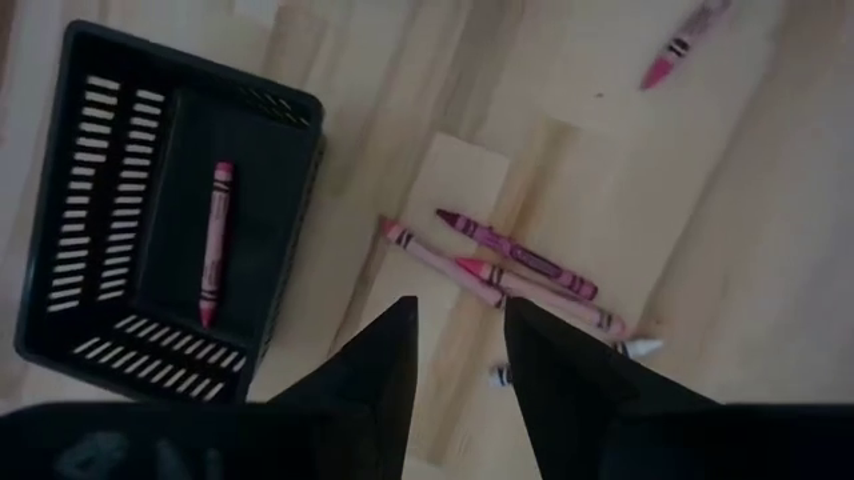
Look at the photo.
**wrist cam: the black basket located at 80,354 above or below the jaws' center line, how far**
down 6.5 centimetres

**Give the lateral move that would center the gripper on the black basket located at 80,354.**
left 18.0 centimetres

